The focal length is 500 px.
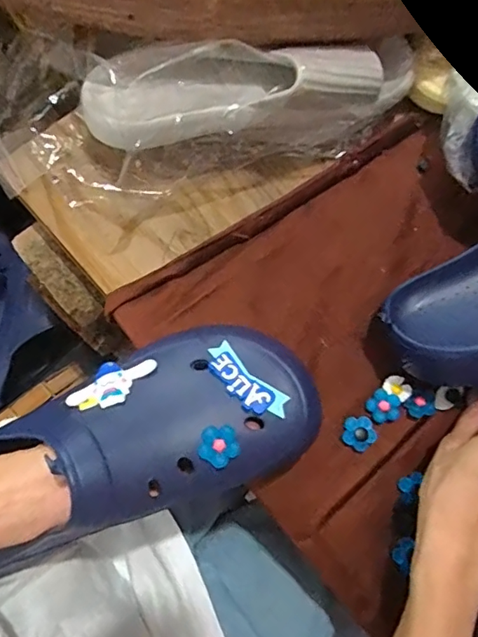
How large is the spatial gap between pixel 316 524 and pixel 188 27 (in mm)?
371

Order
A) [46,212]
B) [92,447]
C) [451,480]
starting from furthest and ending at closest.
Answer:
1. [46,212]
2. [451,480]
3. [92,447]

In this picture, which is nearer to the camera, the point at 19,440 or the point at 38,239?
the point at 19,440

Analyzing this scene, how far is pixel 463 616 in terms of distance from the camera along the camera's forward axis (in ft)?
0.989

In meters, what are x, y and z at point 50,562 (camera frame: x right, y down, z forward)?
(-0.144, 0.187, 0.384)

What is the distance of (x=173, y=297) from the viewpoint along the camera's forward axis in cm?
39.7

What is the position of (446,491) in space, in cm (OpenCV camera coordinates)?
(13.5, 11.2, 32.7)

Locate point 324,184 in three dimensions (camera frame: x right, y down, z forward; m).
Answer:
(0.073, -0.115, 0.431)

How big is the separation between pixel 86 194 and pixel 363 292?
0.238m

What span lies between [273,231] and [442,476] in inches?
8.80

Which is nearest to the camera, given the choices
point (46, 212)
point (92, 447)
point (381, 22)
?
point (92, 447)

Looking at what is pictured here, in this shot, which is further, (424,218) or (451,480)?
(424,218)

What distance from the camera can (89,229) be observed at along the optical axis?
1.323ft

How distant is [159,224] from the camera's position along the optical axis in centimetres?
41.0

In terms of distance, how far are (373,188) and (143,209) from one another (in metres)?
0.198

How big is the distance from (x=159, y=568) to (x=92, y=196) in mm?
320

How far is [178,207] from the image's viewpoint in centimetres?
41.9

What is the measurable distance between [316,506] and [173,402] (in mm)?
140

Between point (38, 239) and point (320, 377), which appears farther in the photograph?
point (38, 239)

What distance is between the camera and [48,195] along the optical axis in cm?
40.7

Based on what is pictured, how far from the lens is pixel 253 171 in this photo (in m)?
0.428

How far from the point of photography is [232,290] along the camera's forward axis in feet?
1.329

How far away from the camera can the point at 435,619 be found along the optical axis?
0.301 m
